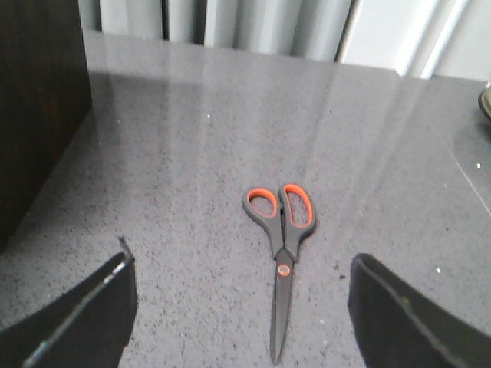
what sideways move puts the gripper in line with the scissors?
A. right by 4 cm
B. left by 4 cm
Answer:
A
What is the forward (approach-axis) distance from the jaw tips to the scissors?
A. 23 cm
B. 12 cm
Answer:
A
